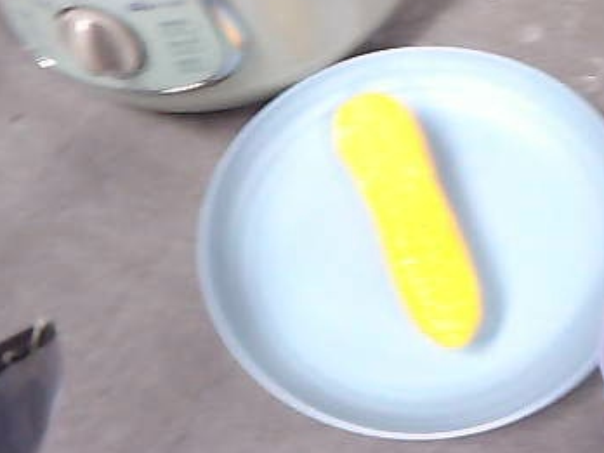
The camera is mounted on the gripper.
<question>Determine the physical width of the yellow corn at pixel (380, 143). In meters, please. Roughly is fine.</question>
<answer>approx. 0.03 m</answer>
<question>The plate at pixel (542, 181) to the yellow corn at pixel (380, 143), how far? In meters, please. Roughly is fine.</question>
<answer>approx. 0.08 m</answer>
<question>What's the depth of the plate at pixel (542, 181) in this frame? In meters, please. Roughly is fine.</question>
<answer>approx. 0.37 m</answer>
